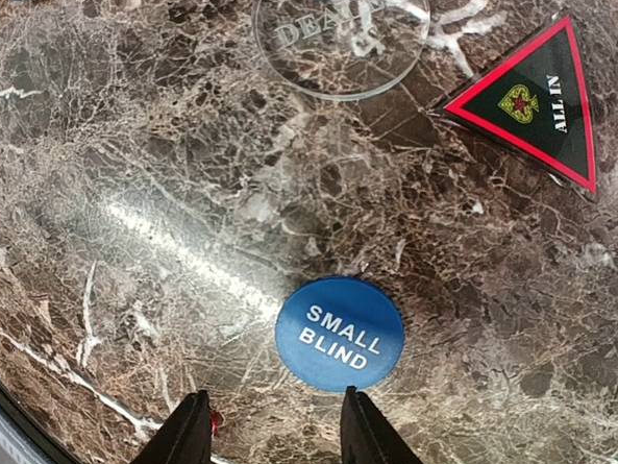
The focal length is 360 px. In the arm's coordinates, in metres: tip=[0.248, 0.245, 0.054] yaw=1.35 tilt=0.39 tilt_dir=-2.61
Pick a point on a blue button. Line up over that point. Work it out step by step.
Blue button: pixel (339, 326)
Going straight down, the gripper lands at: (304, 348)
Error right in the picture ≈ 0.013 m
Error up in the picture ≈ 0.011 m
Picture right, in the arm's axes = (cos(yaw), sin(yaw)) = (cos(1.35), sin(1.35)) = (0.219, 0.976)
Picture up, in the arm's axes = (-sin(yaw), cos(yaw)) = (-0.976, 0.219)
Move = error right × picture right + error up × picture up = 0.013 × (0.219, 0.976) + 0.011 × (-0.976, 0.219) = (-0.008, 0.015) m
New position = tip + move = (0.248, 0.245) + (-0.008, 0.015) = (0.240, 0.260) m
Distance to move = √((-0.008)² + 0.015²) = 0.017 m
Lined up before moving (within 0.02 m)? 0.017 < 0.02, so yes
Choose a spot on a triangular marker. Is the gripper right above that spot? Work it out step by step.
Triangular marker: pixel (530, 104)
Going straight down, the gripper lands at: (304, 348)
Error right in the picture ≈ 0.075 m
Error up in the picture ≈ 0.090 m
Picture right, in the arm's axes = (cos(yaw), sin(yaw)) = (cos(1.35), sin(1.35)) = (0.219, 0.976)
Picture up, in the arm's axes = (-sin(yaw), cos(yaw)) = (-0.976, 0.219)
Move = error right × picture right + error up × picture up = 0.075 × (0.219, 0.976) + 0.090 × (-0.976, 0.219) = (-0.071, 0.093) m
New position = tip + move = (0.248, 0.245) + (-0.071, 0.093) = (0.177, 0.338) m
Distance to move = √((-0.071)² + 0.093²) = 0.117 m
Lined up (within 0.02 m)? 0.117 ≥ 0.02, so no
